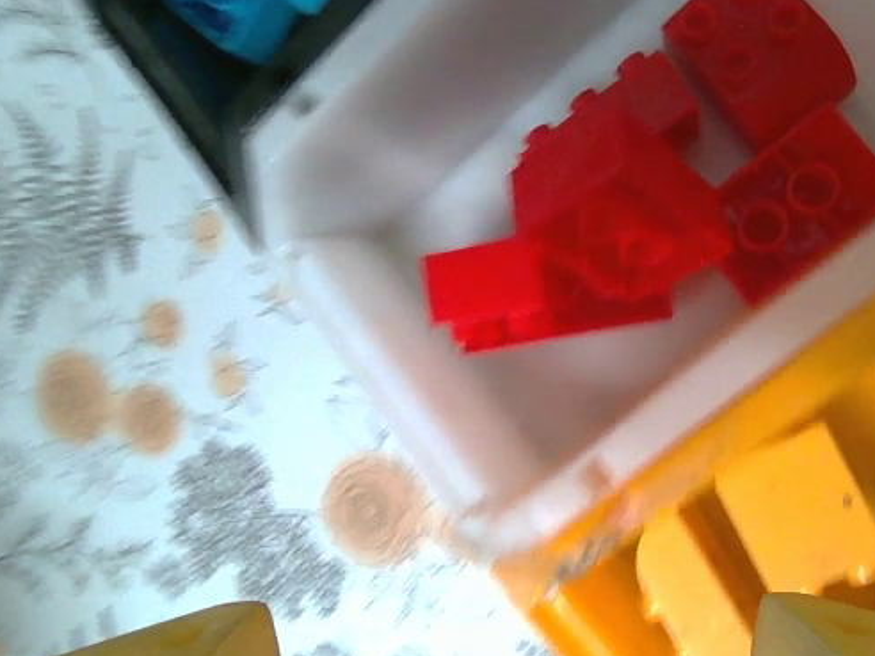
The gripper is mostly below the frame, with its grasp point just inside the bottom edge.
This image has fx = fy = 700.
[request] How much up-down offset separates the red lego at x=747, y=38 from the TCP's approach line in the tool frame in meters? A rough figure will do.
[reply] Up by 0.07 m
[request] what depth is the red lego at x=747, y=38 at
Measure in meters. A rough figure will do.
[reply] Roughly 0.19 m
[request] How far left or right should I steer the arm to line up with the red lego at x=747, y=38 in meters? A rough figure will do.
[reply] Right by 0.07 m
